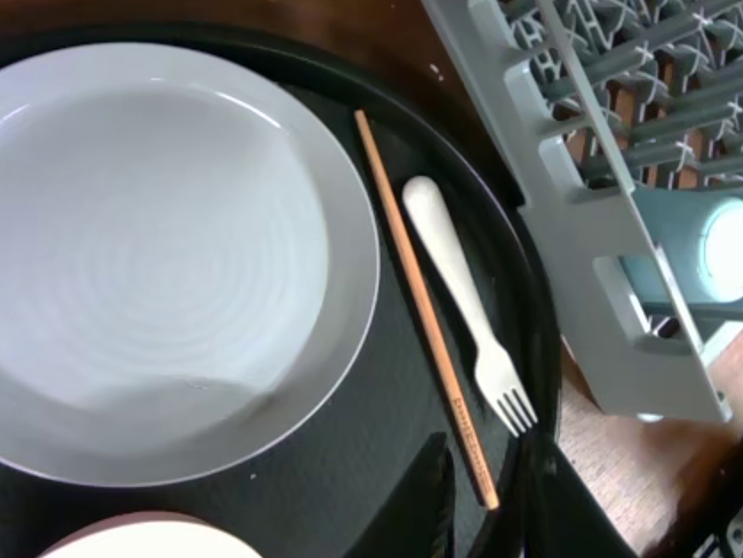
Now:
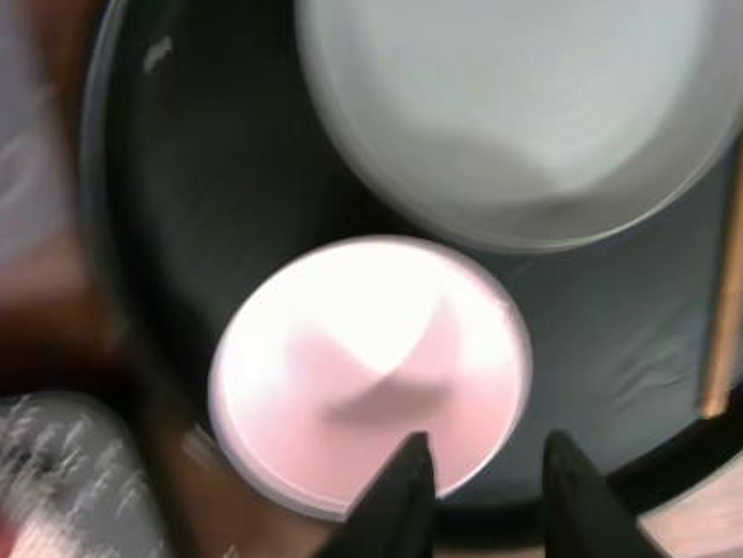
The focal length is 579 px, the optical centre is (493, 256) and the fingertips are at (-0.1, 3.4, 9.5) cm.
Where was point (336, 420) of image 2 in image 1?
out of view
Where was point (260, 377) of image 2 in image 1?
out of view
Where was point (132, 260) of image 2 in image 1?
out of view
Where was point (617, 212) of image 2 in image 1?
[319, 383]
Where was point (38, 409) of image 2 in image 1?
out of view
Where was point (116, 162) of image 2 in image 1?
out of view
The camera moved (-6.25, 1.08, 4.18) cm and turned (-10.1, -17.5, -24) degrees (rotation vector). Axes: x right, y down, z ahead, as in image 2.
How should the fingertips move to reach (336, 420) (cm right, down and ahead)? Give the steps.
Match in image 1: out of view, so can't triangulate
Estimated depth ≈ 27.4 cm
Right of the camera = (x - centre x) × depth / focal length = (336 - 493) × 27.4 / 579 = -7.4 cm
Down from the camera = (y - centre y) × depth / focal length = (420 - 256) × 27.4 / 579 = 7.8 cm
Offset = (right, down, depth) - fingertips = (-7.4, 7.8, 27.4) - (-0.1, 3.4, 9.5) = (-7.3, 4.4, 17.9) cm
Between the fingers? no
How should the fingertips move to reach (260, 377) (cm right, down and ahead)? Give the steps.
Match in image 1: out of view, so can't triangulate
Estimated depth ≈ 24.0 cm
Right of the camera = (x - centre x) × depth / focal length = (260 - 493) × 24.0 / 579 = -9.7 cm
Down from the camera = (y - centre y) × depth / focal length = (377 - 256) × 24.0 / 579 = 5.0 cm
Offset = (right, down, depth) - fingertips = (-9.7, 5.0, 24.0) - (-0.1, 3.4, 9.5) = (-9.6, 1.6, 14.5) cm
Between the fingers? no
